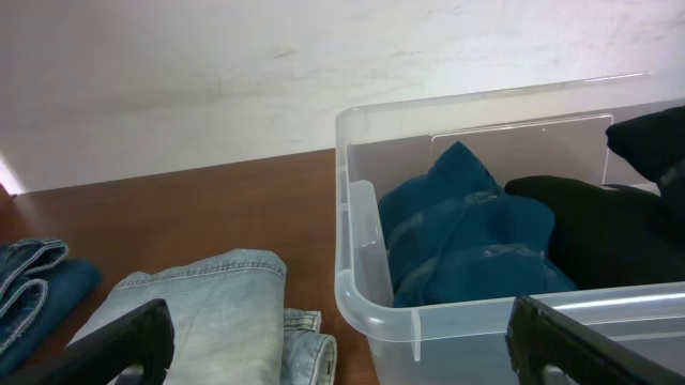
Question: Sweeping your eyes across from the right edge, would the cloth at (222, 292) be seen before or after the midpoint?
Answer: after

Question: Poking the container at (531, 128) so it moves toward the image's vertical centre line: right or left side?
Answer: right

